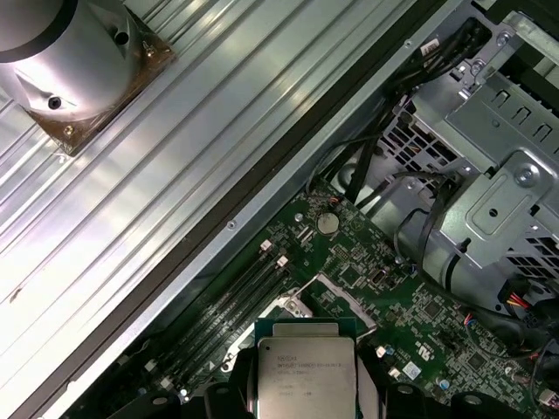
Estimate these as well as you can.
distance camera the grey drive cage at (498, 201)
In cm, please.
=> Approx. 24.2 cm
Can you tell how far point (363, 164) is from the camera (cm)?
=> Approx. 33.9 cm
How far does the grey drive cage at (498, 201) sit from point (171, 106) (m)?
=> Approx. 0.320 m
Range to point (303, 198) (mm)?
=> Approx. 331 mm
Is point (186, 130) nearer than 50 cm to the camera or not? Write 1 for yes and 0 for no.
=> 1
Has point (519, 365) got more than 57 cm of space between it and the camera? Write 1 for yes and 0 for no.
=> 0
